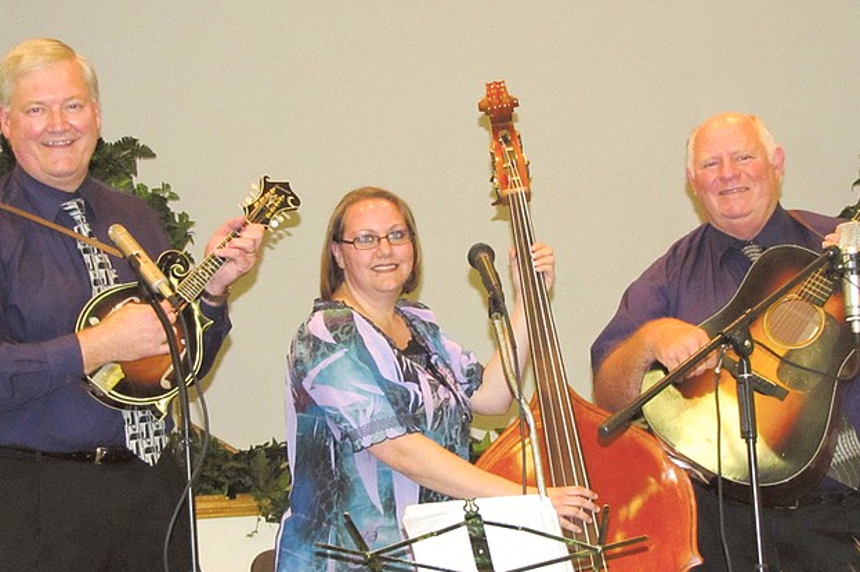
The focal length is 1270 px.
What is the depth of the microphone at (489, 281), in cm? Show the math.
Opposite edges: (475, 243), (503, 315)
True size across the view ≈ 16.2 cm
Size in the image = √((503 − 475)² + (315 − 243)²) = 77 px
Depth = focal length × true size ÷ size in the image = 1270 × 16.2 ÷ 77 = 267.2 cm
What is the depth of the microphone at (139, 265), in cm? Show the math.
Opposite edges: (112, 224), (167, 298)
True size across the view ≈ 18.2 cm
Size in the image = √((167 − 112)² + (298 − 224)²) = 92 px
Depth = focal length × true size ÷ size in the image = 1270 × 18.2 ÷ 92 = 251.2 cm
